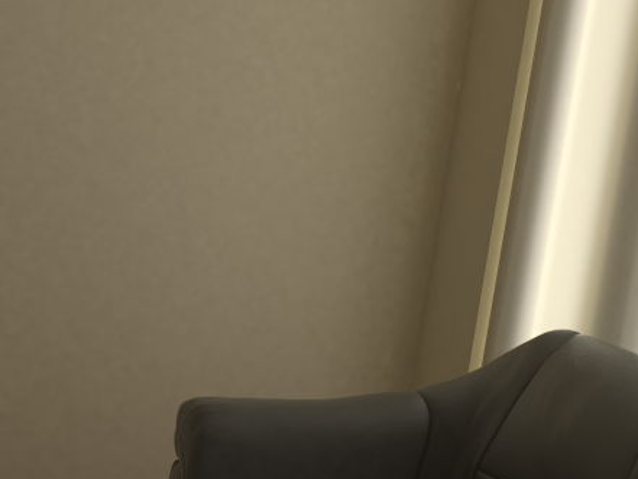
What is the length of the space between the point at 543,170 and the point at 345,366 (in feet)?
3.24

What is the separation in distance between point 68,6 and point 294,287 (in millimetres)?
1077

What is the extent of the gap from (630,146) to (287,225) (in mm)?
1182

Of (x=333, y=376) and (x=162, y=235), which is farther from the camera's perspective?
(x=333, y=376)

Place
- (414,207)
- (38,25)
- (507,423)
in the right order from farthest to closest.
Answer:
(414,207)
(38,25)
(507,423)

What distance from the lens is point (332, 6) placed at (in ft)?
12.4

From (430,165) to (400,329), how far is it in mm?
528

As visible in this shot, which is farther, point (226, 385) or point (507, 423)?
point (226, 385)

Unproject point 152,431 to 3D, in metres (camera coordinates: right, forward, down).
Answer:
(-0.49, 3.88, 0.56)

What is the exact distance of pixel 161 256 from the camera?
377cm

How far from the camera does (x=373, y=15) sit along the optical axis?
3.82 meters

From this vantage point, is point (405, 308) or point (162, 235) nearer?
point (162, 235)

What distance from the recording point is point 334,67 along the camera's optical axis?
382 cm

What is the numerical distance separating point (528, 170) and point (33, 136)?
4.48ft

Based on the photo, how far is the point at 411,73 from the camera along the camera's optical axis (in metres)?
3.91

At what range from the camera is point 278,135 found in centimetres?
381

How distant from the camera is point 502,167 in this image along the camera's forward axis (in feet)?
12.1

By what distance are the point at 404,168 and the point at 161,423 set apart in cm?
105

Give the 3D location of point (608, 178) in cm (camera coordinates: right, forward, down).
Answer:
(72, 316, -15)

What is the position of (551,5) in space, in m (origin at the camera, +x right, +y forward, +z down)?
(0.64, 3.46, -0.64)

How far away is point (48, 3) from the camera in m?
3.49

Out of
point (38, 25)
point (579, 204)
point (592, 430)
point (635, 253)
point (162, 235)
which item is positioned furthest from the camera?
point (162, 235)

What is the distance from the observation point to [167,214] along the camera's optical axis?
374 centimetres
